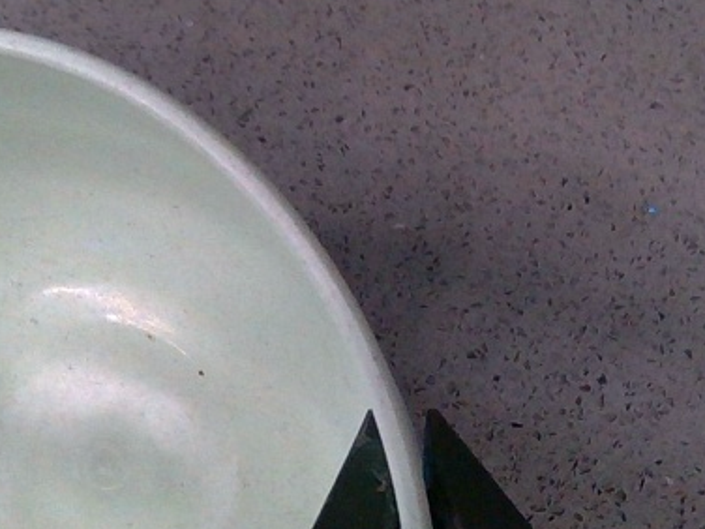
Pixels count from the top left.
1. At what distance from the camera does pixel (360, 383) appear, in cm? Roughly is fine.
8 cm
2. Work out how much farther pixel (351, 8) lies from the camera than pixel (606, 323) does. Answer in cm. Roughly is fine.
3 cm
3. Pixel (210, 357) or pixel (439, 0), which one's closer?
pixel (210, 357)
